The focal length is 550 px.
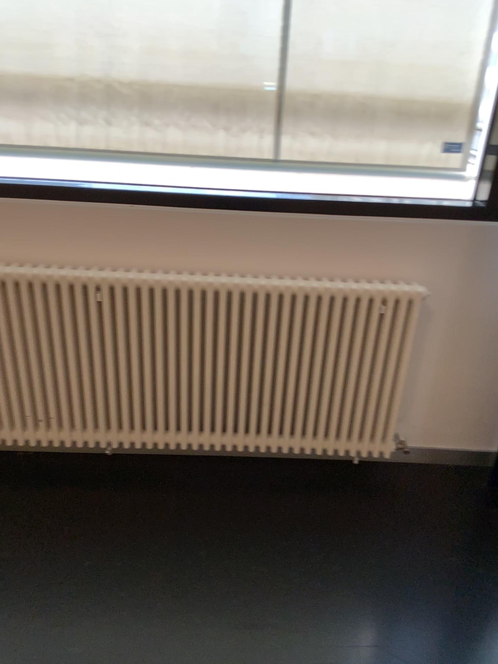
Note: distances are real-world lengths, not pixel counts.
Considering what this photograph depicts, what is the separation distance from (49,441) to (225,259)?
1019mm

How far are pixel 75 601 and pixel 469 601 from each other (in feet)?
4.12

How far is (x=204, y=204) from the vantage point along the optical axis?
76.0 inches

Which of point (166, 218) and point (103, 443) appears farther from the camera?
point (103, 443)

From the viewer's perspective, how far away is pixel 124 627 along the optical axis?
1.62 meters

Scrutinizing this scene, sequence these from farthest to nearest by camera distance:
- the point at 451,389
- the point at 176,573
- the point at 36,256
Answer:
the point at 451,389 → the point at 36,256 → the point at 176,573

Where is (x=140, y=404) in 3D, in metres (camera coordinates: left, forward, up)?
(0.43, 2.17, -0.31)

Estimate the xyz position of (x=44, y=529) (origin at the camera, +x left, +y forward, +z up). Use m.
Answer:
(0.72, 1.94, -0.72)

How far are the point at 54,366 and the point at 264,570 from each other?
1.05 metres

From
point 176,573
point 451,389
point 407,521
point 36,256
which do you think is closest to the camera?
point 176,573

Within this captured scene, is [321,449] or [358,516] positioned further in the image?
[321,449]

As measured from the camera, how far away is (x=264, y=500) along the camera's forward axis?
215 cm

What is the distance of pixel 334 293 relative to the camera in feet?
6.53

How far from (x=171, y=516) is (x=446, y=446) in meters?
1.24

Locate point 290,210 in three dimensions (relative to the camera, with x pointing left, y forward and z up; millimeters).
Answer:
(-150, 1937, 404)

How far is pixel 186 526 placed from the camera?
2000 millimetres

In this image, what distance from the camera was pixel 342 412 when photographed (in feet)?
7.41

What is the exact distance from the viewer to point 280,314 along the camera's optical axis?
204 centimetres

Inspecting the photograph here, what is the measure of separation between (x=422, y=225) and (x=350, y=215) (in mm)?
282

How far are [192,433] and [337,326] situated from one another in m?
0.72

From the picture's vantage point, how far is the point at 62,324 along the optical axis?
200 cm

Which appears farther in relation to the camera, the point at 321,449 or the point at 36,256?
the point at 321,449

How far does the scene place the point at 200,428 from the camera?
7.32ft
